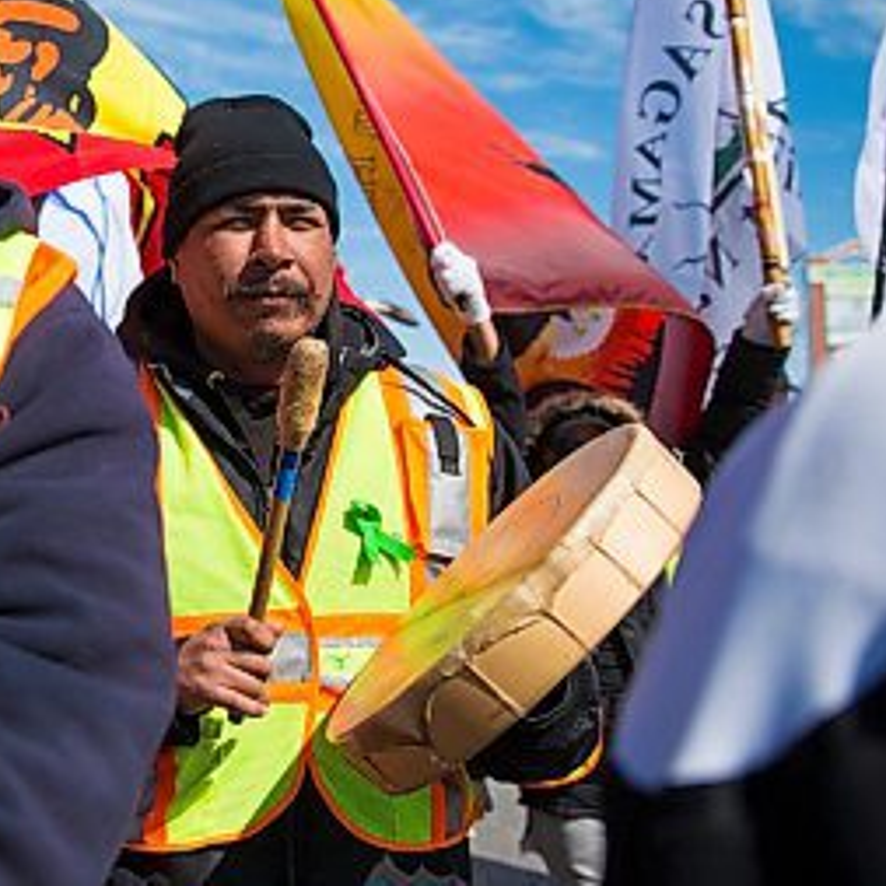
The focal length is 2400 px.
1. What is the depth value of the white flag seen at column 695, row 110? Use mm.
3540 mm
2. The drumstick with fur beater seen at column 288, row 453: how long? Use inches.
13.6 in
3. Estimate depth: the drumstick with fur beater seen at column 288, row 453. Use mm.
2180 mm
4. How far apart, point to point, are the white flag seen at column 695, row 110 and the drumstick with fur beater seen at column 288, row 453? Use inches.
61.4 in
